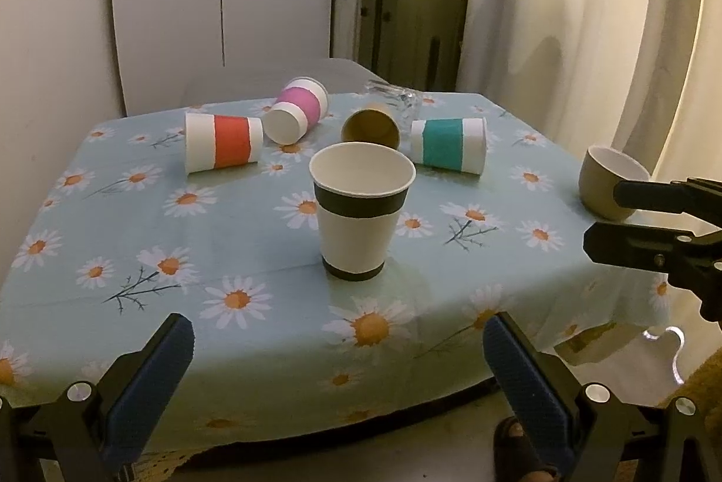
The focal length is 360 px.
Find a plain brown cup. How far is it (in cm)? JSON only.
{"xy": [371, 127], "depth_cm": 42.7}
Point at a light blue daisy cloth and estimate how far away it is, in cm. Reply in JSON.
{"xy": [245, 299], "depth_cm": 26.2}
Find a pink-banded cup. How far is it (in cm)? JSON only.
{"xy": [296, 109], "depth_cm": 44.7}
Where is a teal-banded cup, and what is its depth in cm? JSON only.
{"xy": [449, 144], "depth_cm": 40.2}
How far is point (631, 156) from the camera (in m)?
0.68
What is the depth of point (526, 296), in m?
0.29
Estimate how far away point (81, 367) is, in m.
0.20
